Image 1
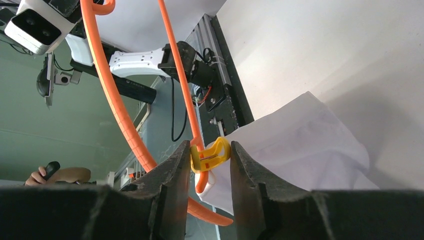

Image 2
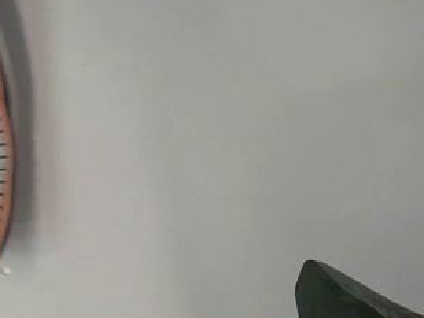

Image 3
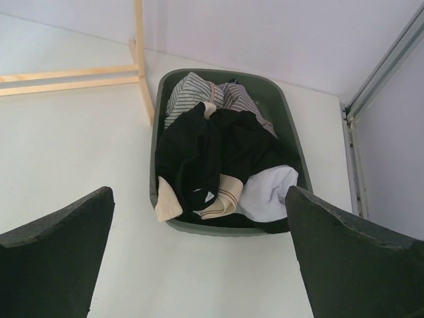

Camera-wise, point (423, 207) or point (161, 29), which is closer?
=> Point (423, 207)
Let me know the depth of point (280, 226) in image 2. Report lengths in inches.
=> About 12.6 inches
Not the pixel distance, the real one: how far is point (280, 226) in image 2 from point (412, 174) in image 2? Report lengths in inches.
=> About 3.2 inches
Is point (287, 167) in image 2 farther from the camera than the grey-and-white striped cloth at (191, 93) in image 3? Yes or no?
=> No
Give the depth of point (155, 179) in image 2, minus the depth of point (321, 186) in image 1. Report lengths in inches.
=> 3.0 inches
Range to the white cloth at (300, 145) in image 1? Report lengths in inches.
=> About 8.8 inches
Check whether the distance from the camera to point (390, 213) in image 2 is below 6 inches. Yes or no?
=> No
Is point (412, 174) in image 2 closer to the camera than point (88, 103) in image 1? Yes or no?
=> Yes
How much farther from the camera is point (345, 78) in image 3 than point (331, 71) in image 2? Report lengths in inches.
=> 13.3 inches
